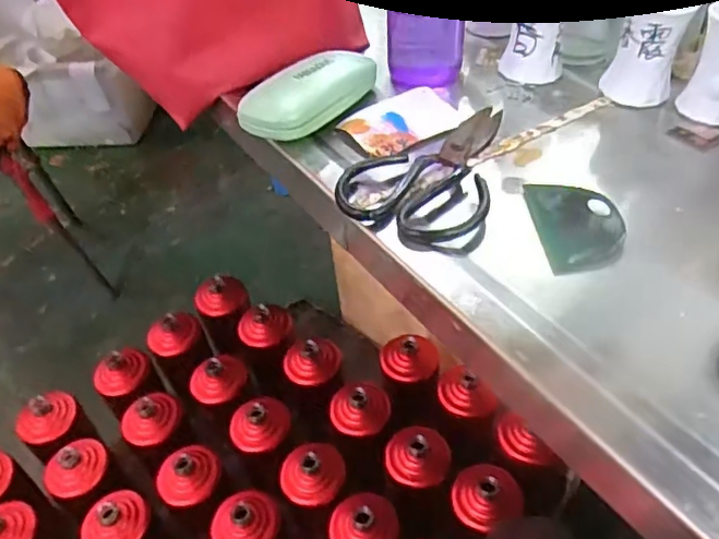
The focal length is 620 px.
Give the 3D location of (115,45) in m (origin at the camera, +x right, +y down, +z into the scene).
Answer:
(-0.231, -0.212, 0.582)

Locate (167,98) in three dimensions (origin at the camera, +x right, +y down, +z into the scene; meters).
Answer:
(-0.192, -0.171, 0.616)

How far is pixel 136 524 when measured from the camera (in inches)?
28.98

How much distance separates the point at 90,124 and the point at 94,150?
0.243ft

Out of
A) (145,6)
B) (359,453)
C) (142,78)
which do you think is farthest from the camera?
(359,453)

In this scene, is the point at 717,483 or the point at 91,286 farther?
the point at 91,286

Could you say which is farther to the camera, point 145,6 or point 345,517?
point 345,517

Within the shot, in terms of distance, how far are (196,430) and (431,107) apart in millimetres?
634

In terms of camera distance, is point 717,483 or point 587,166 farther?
point 587,166

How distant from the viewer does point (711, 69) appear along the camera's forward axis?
503 mm

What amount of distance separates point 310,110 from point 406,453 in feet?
1.477

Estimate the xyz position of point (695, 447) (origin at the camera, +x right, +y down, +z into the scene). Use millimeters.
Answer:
(162, 86, 301)

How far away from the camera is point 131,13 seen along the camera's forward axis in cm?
55.7

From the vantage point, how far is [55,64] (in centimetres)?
160.9

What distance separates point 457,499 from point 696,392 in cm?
45.3

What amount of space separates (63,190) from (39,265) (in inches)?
11.13

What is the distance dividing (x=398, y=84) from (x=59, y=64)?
135.1 centimetres

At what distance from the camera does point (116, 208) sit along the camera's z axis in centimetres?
153.1

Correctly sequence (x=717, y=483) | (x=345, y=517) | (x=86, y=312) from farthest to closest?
(x=86, y=312) → (x=345, y=517) → (x=717, y=483)

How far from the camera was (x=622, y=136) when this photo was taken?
0.536 metres

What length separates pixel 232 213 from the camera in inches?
59.30

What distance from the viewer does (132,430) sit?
83.0 cm

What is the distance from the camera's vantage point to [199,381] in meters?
0.869
